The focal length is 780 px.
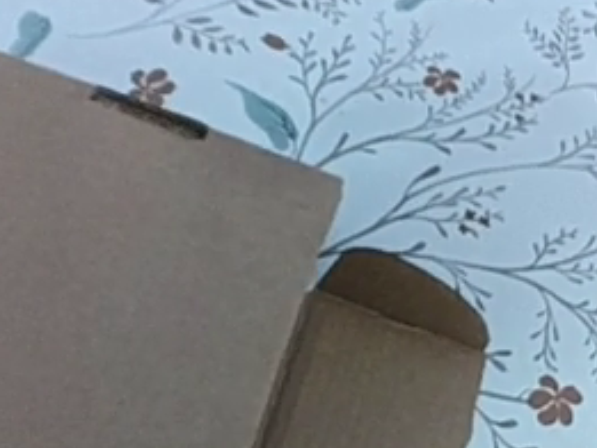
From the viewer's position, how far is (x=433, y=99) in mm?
277

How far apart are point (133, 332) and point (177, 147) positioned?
0.150 ft

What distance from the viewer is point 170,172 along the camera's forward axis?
0.587ft

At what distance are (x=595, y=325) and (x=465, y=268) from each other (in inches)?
1.97

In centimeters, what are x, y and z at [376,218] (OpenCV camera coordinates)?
(2.5, -0.2, 25.3)

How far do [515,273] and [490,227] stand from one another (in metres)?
0.018

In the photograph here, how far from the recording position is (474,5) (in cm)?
30.2

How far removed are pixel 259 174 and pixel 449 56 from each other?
0.442 feet

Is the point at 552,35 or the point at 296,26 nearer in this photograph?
the point at 296,26

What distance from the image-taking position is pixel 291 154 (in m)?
0.258

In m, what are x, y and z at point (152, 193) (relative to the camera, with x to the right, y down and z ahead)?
(-0.033, -0.007, 0.176)

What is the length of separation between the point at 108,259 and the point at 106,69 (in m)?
0.113

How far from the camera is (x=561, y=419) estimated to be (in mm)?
233

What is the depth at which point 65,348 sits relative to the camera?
15.7 centimetres

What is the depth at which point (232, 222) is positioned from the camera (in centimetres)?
17.6

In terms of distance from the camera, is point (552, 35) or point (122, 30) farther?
point (552, 35)

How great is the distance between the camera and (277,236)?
17.6 cm

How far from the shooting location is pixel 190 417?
155 mm

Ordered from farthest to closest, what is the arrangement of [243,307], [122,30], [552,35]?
[552,35]
[122,30]
[243,307]

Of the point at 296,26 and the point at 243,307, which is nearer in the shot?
the point at 243,307

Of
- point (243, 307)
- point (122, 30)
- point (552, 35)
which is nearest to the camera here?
point (243, 307)

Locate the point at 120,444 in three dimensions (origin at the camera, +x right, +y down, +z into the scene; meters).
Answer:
(-0.037, 0.043, 0.151)
